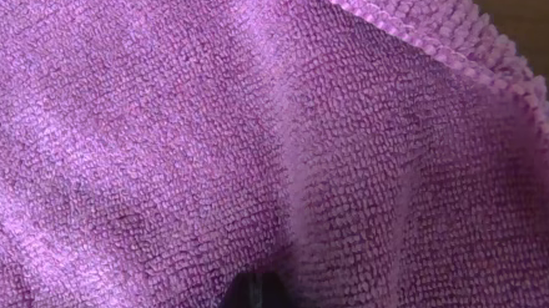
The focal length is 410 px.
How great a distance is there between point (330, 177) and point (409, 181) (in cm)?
1.8

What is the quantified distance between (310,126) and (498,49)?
0.04m

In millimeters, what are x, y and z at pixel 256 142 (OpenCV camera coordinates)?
(-5, -3, 99)

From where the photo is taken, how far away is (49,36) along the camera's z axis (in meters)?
0.11

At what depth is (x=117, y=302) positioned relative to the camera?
0.09 metres

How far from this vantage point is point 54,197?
0.10 metres

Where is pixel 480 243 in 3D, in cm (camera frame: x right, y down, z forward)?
(4.6, 2.0, 9.2)

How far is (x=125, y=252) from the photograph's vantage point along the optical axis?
9.6cm

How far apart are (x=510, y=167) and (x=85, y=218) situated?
101 millimetres

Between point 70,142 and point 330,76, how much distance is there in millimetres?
67

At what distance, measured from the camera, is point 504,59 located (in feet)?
0.30

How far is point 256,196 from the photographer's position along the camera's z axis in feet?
0.32

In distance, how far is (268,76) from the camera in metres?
0.10

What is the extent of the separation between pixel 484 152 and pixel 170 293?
0.08m

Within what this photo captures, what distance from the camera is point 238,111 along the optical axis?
0.10 metres

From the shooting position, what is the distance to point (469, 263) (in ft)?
0.30

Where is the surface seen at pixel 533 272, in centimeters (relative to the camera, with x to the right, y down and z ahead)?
(5.6, 2.6, 9.1)
